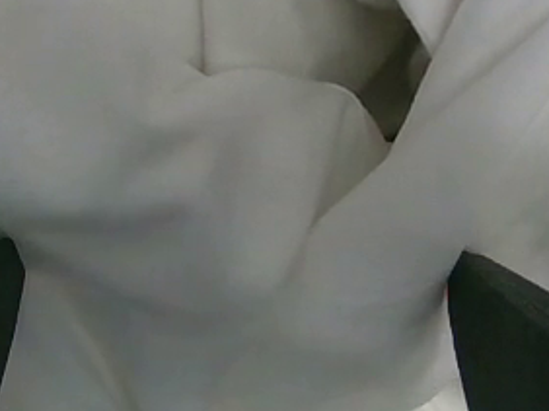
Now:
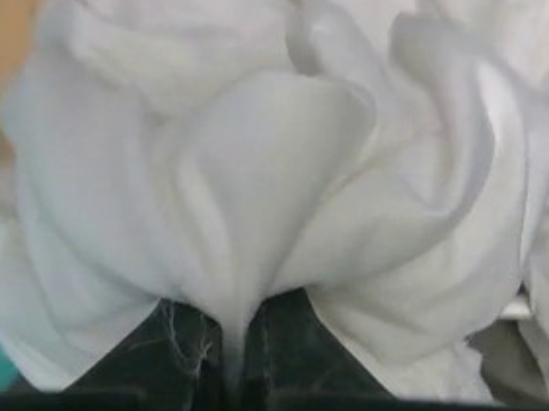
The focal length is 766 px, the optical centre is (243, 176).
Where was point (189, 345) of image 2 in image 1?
on the gripper
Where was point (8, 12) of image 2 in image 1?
out of view
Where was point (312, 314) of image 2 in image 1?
on the gripper
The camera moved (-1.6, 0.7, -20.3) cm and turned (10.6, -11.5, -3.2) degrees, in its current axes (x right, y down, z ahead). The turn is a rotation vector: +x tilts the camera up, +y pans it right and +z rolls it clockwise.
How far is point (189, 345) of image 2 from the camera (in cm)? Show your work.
In image 1: it moves with the camera, so can't triangulate
Depth ≈ 9.4 cm
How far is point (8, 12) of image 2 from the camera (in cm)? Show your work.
In image 1: out of view, so can't triangulate
Depth ≈ 56.8 cm
